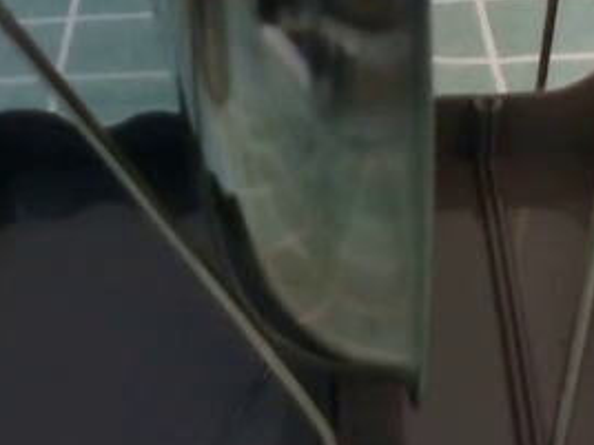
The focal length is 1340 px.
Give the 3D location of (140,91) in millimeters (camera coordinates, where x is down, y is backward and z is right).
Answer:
(-44, -452, -53)

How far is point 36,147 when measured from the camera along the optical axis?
0.405 meters

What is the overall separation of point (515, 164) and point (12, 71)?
0.177 meters

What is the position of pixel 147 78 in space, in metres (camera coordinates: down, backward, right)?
(-0.049, -0.459, -0.051)

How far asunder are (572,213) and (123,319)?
0.135m

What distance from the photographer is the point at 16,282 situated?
0.378 m

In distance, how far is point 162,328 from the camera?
36.3 cm

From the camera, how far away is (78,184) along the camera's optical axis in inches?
16.03

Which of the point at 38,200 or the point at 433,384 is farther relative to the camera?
the point at 38,200

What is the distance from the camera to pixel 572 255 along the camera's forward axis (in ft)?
1.249

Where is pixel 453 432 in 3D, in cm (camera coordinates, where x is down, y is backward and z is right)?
(5.2, -33.4, 3.9)

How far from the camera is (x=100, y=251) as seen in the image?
387mm

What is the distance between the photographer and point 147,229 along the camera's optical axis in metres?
0.394

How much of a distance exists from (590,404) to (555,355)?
1.9cm

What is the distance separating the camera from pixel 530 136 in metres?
0.409

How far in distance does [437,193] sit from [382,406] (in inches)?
3.46

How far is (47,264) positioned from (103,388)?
52mm

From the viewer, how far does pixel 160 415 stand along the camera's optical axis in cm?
34.0

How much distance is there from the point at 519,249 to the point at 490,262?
0.010 meters
